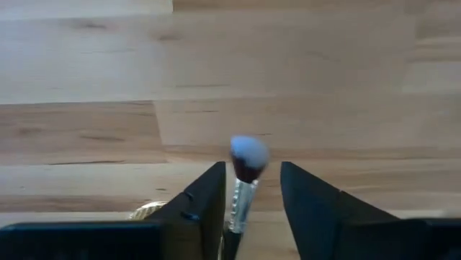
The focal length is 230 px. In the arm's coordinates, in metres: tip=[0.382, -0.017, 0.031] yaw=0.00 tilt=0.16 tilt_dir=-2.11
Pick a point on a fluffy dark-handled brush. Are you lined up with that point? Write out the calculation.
Fluffy dark-handled brush: at (248, 149)
Where the gripper would land: (258, 134)
Error right in the image ~ -0.006 m
Error up in the image ~ -0.010 m
Image right, in the arm's axes = (cos(yaw), sin(yaw)) = (cos(0.00), sin(0.00)) = (1.000, 0.000)
Image up, in the arm's axes = (-sin(yaw), cos(yaw)) = (0.000, 1.000)
Move = error right * image right + error up * image up = -0.006 * (1.000, 0.000) + (-0.010) * (0.000, 1.000) = (-0.006, -0.010) m
New position = tip + move = (0.382, -0.017) + (-0.006, -0.010) = (0.376, -0.027) m
Distance to move = sqrt((-0.006)**2 + (-0.010)**2) = 0.012 m
Lined up (within 0.02 m)? 0.012 < 0.02, so yes
